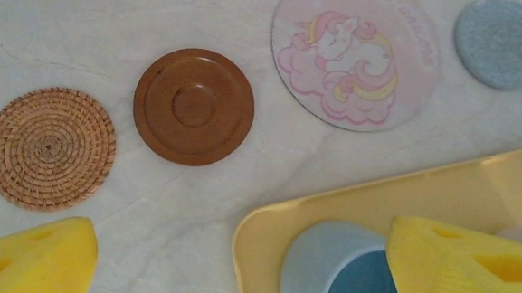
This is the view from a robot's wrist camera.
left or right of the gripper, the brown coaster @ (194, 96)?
left
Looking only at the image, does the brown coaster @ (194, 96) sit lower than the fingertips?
nope
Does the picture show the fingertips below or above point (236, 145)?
below
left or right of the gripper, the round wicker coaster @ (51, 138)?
left
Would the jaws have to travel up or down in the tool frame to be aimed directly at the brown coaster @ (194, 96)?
down
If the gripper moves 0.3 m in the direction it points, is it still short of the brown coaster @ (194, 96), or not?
nope
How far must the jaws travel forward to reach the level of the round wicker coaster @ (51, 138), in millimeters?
196 mm
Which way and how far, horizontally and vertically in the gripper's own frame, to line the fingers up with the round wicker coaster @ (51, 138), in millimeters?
left 164 mm; down 92 mm
